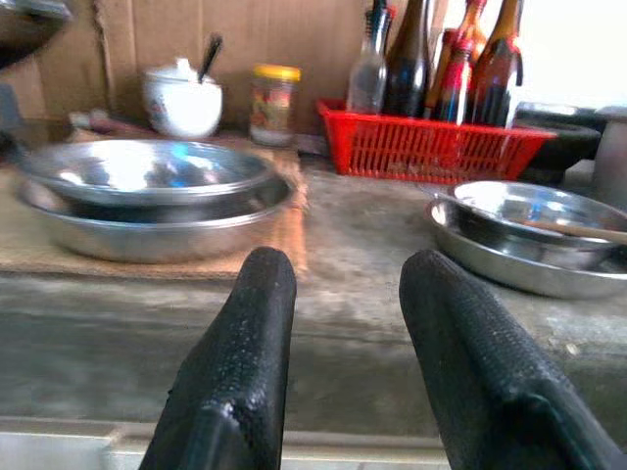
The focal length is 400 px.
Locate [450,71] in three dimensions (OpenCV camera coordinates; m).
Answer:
(0.182, -0.210, 0.526)

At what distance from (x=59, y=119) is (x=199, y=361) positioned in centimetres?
73.8

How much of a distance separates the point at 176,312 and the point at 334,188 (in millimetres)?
282

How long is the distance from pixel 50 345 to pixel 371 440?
0.189 m

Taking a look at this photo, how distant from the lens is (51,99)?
66.9cm

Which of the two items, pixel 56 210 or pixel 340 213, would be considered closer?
pixel 56 210

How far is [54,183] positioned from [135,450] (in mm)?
165

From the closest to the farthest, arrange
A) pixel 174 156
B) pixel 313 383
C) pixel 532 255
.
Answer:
pixel 313 383 < pixel 532 255 < pixel 174 156

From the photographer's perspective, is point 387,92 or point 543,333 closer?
point 543,333

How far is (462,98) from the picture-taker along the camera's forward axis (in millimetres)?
526

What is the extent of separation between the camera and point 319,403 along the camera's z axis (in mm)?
226

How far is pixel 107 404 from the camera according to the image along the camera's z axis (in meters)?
0.226

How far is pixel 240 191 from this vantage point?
0.244 metres

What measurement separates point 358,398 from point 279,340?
177mm

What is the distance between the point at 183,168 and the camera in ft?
1.092

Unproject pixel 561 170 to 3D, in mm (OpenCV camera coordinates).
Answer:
(395, -93, 626)

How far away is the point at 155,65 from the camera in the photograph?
0.656 meters

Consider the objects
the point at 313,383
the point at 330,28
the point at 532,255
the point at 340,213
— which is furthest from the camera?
the point at 330,28

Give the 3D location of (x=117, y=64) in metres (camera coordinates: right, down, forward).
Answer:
(-0.324, -0.274, 0.654)

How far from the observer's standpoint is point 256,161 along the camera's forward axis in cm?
33.3

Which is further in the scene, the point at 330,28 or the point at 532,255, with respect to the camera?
the point at 330,28

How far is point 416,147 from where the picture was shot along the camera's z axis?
51.2 cm

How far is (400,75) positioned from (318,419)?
44.6cm
